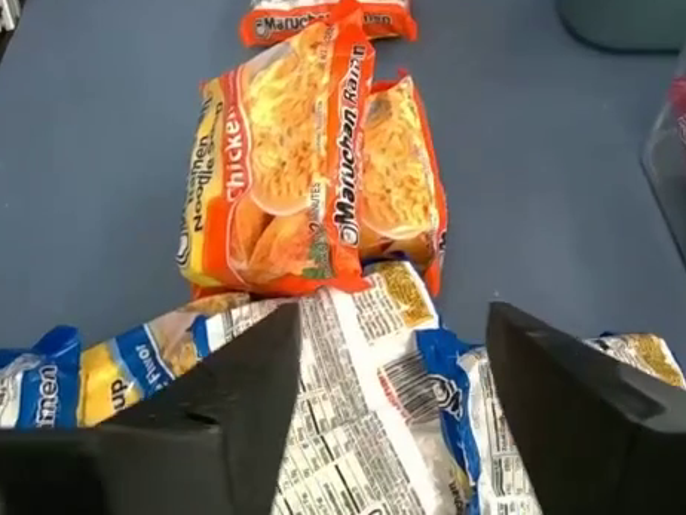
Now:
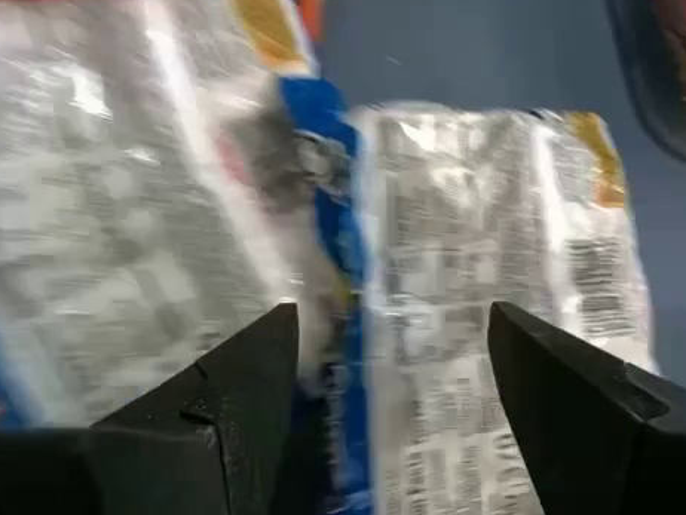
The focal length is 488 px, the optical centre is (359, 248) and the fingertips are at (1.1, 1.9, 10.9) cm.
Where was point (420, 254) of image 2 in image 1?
[516, 457]
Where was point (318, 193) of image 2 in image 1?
[444, 413]
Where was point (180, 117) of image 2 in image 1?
[359, 366]
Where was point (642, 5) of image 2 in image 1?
out of view
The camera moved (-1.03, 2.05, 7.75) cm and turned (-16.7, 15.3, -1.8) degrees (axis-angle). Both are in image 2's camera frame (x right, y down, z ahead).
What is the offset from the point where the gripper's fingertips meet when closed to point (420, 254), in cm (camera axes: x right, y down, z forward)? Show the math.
In image 1: (516, 457)
Lens distortion: small
With the camera's turn undone = (516, 457) rotated by (16.7, -15.3, 1.8) degrees = (370, 300)
Shift in x = 370 - 420 = -50 px
Pixels from centre = 370 - 359 = 11 px
Depth = (focal length * move right - pixels from centre * move ahead) / shift = (488 * (-1.03) - 11 * 7.75) / (-50) = (-502.64 - 85.25) / (-50) = -587.89 / (-50) = 11.8 cm
Right of the camera = (x - centre x) * depth / focal length = (420 - 359) * 11.8 / 488 = 1.5 cm
Down from the camera = (y - centre y) * depth / focal length = (254 - 248) * 11.8 / 488 = 0.1 cm
Offset = (right, down, depth) - fingertips = (1.5, 0.1, 11.8) - (1.1, 1.9, 10.9) = (0.4, -1.8, 0.9) cm
Would closing now pinch that exact spot? maybe
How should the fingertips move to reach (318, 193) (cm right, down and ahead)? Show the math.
In image 1: (444, 413)
Lens distortion: small
With the camera's turn undone = (444, 413) rotated by (16.7, -15.3, 1.8) degrees = (308, 264)
Shift in y = 264 - 193 = 71 px
Pixels from centre = 264 - 248 = 16 px
Depth = (focal length * move down - pixels from centre * move ahead) / shift = (488 * 2.05 - 16 * 7.75) / 71 = (1000.4 - 124) / 71 = 876.4 / 71 = 12.3 cm
Right of the camera = (x - centre x) * depth / focal length = (318 - 359) * 12.3 / 488 = -1.0 cm
Down from the camera = (y - centre y) * depth / focal length = (193 - 248) * 12.3 / 488 = -1.4 cm
Offset = (right, down, depth) - fingertips = (-1.0, -1.4, 12.3) - (1.1, 1.9, 10.9) = (-2.1, -3.3, 1.4) cm
Would closing now pinch that exact spot? no
